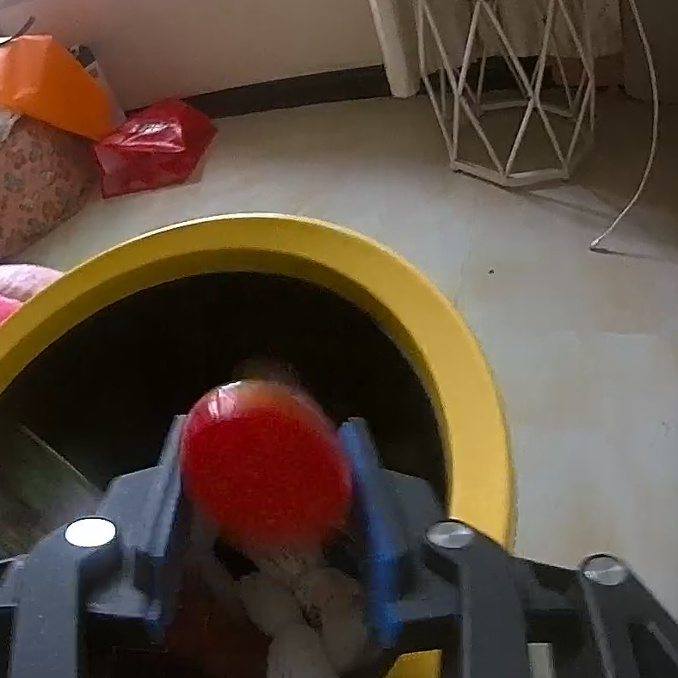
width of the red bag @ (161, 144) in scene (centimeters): 37
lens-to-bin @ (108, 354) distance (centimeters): 28
